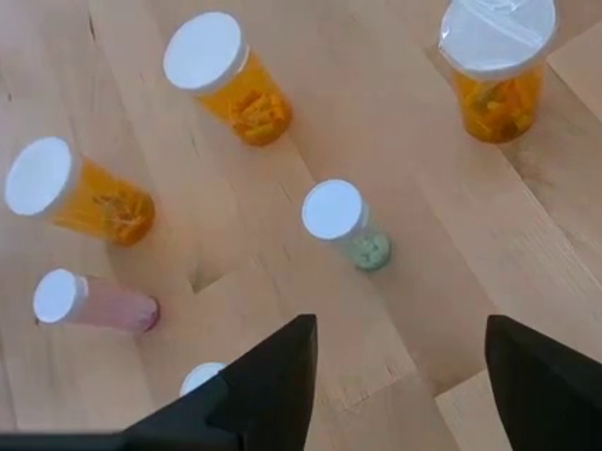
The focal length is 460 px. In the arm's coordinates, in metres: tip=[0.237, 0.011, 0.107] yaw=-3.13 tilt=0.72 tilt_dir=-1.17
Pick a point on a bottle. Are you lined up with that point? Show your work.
Bottle: at (338, 221)
Going straight down, the gripper lands at: (462, 363)
Gap right in the picture ≈ -0.038 m
Gap up in the picture ≈ 0.052 m
Picture right, in the arm's axes = (cos(yaw), sin(yaw)) = (cos(-3.13), sin(-3.13)) = (-1.000, -0.012)
Picture up, in the arm's axes = (-sin(yaw), cos(yaw)) = (0.012, -1.000)
Move = gap right · picture right + gap up · picture up = -0.038 · (-1.000, -0.012) + 0.052 · (0.012, -1.000) = (0.039, -0.052) m
Target = tip + move = (0.237, 0.011) + (0.039, -0.052) = (0.276, -0.041) m
Distance to move = √(0.039² + (-0.052)²) = 0.065 m
Lined up (within 0.02 m)? 0.065 ≥ 0.02, so no
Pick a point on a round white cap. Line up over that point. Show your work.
Round white cap: at (60, 292)
Going straight down, the gripper lands at: (462, 363)
Gap right in the picture ≈ -0.180 m
Gap up in the picture ≈ 0.032 m
Picture right, in the arm's axes = (cos(yaw), sin(yaw)) = (cos(-3.13), sin(-3.13)) = (-1.000, -0.012)
Picture up, in the arm's axes = (-sin(yaw), cos(yaw)) = (0.012, -1.000)
Move = gap right · picture right + gap up · picture up = -0.180 · (-1.000, -0.012) + 0.032 · (0.012, -1.000) = (0.180, -0.030) m
Target = tip + move = (0.237, 0.011) + (0.180, -0.030) = (0.417, -0.019) m
Distance to move = √(0.180² + (-0.030)²) = 0.182 m
Lined up to begin with (within 0.02 m)? 0.182 ≥ 0.02, so no
